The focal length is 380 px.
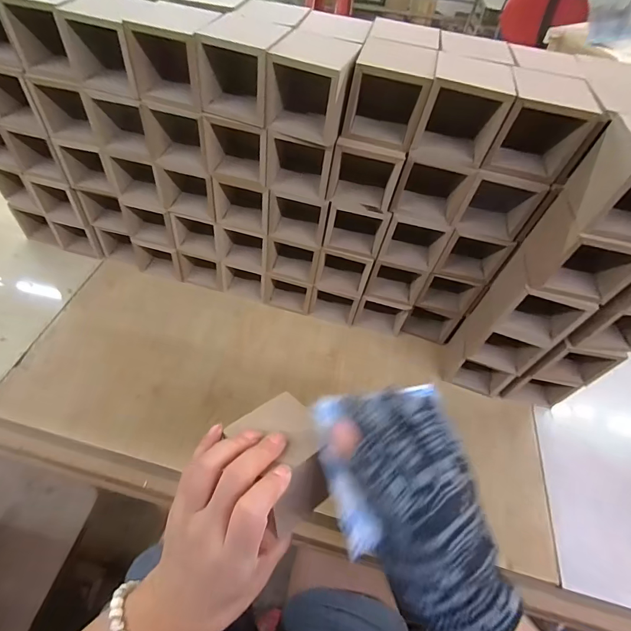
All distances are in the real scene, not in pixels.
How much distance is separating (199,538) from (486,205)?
39.8cm

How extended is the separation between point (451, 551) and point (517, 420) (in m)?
0.268

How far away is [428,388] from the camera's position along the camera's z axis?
12.05 inches

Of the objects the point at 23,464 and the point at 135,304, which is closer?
the point at 135,304

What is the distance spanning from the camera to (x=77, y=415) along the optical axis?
394 millimetres

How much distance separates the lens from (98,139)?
38.0 centimetres

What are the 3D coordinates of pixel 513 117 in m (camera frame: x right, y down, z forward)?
(0.151, -0.152, 0.299)

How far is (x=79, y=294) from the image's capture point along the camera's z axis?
49.1cm

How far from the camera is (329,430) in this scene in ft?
0.816

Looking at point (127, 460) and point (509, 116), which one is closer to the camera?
point (509, 116)

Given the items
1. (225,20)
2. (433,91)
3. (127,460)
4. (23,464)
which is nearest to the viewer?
(433,91)

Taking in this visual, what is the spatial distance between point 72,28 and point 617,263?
19.71 inches

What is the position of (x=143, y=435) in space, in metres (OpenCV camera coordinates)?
(-0.183, 0.127, 0.397)

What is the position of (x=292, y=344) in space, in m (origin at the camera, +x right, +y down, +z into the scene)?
(-0.031, 0.037, 0.491)

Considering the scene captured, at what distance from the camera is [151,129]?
36.1 cm

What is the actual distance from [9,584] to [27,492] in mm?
118

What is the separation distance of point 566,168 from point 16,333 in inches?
23.47

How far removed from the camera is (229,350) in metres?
0.469

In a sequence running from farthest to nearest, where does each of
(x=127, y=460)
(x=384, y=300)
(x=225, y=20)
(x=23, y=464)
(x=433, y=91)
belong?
(x=23, y=464) → (x=384, y=300) → (x=127, y=460) → (x=225, y=20) → (x=433, y=91)

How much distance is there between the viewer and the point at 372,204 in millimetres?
375

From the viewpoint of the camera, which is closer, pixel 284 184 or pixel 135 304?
pixel 284 184

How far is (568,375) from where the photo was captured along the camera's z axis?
43.9 centimetres

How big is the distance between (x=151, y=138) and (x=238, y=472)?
325 millimetres
